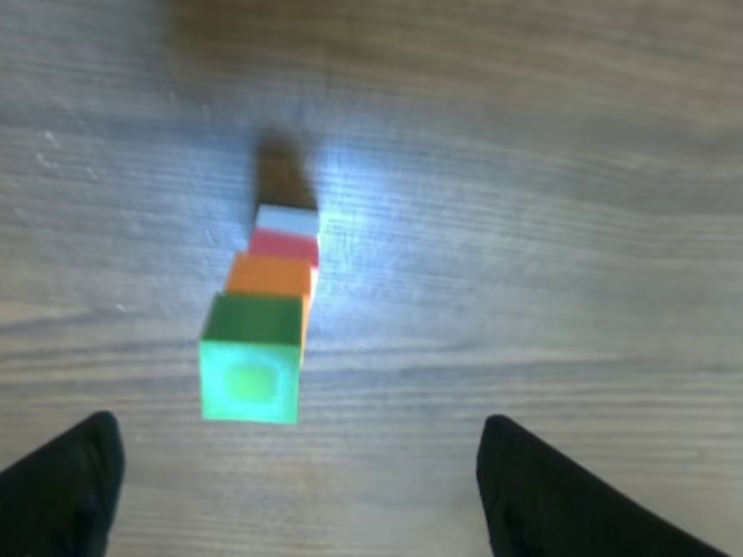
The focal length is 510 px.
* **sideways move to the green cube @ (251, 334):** left by 14 mm
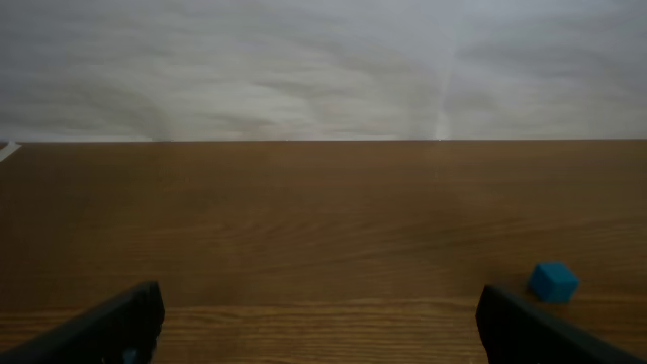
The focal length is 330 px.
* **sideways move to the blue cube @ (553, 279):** right by 211 mm
